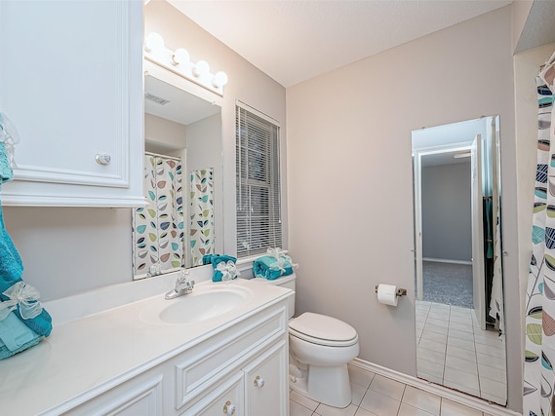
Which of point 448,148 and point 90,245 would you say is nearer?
point 90,245

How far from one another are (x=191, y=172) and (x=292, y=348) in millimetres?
1294

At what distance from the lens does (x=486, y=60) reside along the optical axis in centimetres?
148

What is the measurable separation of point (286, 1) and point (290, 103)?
92cm

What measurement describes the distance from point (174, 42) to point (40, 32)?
2.67ft

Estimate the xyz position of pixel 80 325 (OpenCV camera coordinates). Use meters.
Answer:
(-0.73, 0.44, 0.87)

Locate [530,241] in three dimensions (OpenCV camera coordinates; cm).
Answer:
(136, 18, 134)

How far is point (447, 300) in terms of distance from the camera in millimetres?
1696

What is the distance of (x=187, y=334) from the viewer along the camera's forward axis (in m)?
0.79

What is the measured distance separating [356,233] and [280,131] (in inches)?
43.6

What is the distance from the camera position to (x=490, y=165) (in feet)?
4.90

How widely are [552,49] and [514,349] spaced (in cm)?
162

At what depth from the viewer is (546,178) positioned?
116cm

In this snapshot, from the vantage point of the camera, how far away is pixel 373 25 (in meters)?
1.56

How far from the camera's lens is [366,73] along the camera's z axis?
6.14ft

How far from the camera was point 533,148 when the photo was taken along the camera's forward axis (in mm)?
1342

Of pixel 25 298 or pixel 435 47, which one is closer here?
pixel 25 298

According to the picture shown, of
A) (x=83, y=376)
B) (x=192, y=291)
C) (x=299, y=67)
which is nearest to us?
(x=83, y=376)

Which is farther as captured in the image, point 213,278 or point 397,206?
point 397,206

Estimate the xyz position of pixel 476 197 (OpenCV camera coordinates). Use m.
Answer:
(1.26, -0.07, 1.56)

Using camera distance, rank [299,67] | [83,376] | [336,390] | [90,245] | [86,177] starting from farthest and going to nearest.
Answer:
[299,67]
[336,390]
[90,245]
[86,177]
[83,376]

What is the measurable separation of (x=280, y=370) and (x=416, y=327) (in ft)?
3.53

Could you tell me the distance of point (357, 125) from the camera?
6.24 ft
